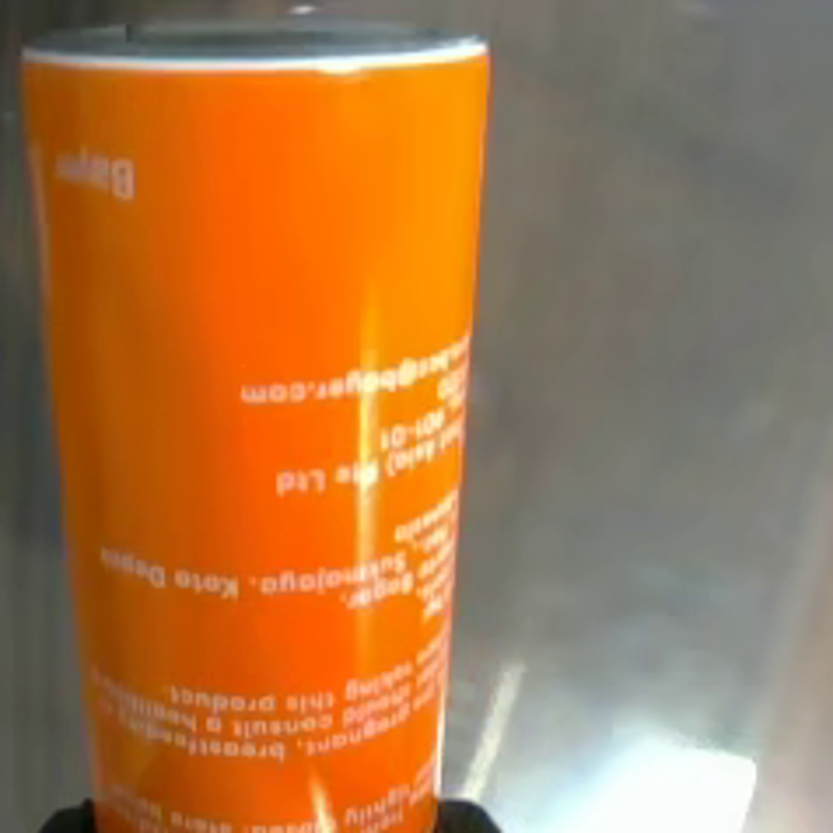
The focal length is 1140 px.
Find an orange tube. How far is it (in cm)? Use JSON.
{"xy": [250, 148], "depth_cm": 6.3}
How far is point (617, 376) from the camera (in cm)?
13.6
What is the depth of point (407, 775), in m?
0.082
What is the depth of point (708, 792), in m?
0.161
